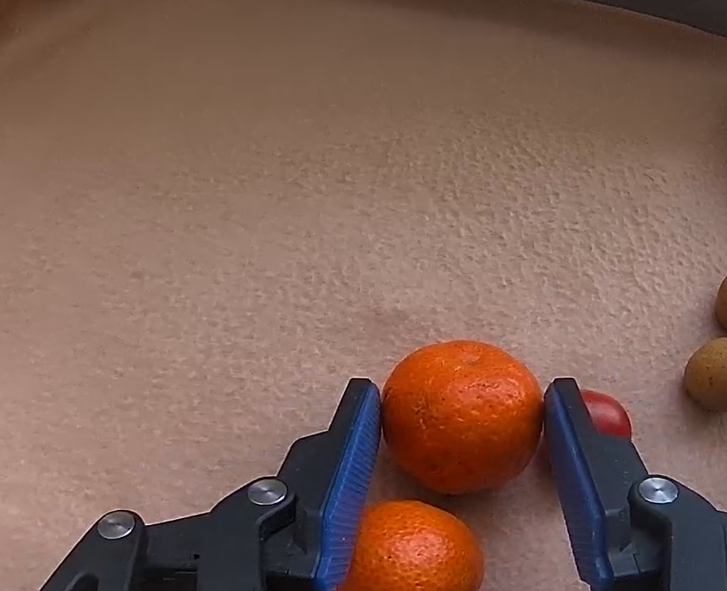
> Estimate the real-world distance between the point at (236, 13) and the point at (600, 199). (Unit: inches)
7.3
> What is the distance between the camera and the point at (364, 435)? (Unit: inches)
4.1
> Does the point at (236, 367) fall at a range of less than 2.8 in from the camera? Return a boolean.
false
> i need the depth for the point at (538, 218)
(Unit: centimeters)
17.5
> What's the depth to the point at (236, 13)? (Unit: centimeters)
21.8
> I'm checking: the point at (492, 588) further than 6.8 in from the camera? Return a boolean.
false
